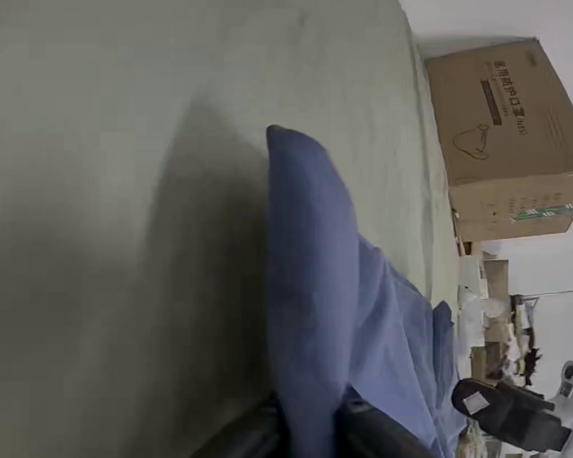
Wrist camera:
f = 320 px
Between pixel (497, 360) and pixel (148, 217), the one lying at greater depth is pixel (497, 360).
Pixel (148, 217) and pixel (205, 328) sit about 4.2 cm from each other.
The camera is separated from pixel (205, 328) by 10.3 cm.
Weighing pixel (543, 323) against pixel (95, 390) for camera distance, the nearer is pixel (95, 390).
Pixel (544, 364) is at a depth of 215.4 cm.
